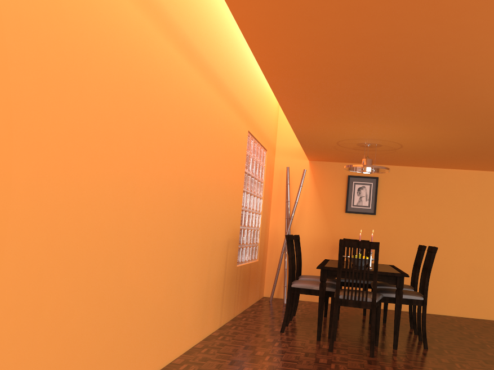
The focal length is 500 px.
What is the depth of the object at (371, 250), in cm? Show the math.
Endpoints: (373, 229), (371, 269)
True span ≈ 33.3 cm
Span in the image = √((373 - 371)² + (269 - 229)²) = 40 px
Distance from the camera = focal length · true span / span in the image = 500 · 33.3 / 40 = 416.2 cm
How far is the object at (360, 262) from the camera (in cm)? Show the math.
Endpoints: (342, 259), (377, 263)
True span ≈ 30.8 cm
Span in the image = √((377 - 342)² + (263 - 259)²) = 35 px
Distance from the camera = focal length · true span / span in the image = 500 · 30.8 / 35 = 440.0 cm
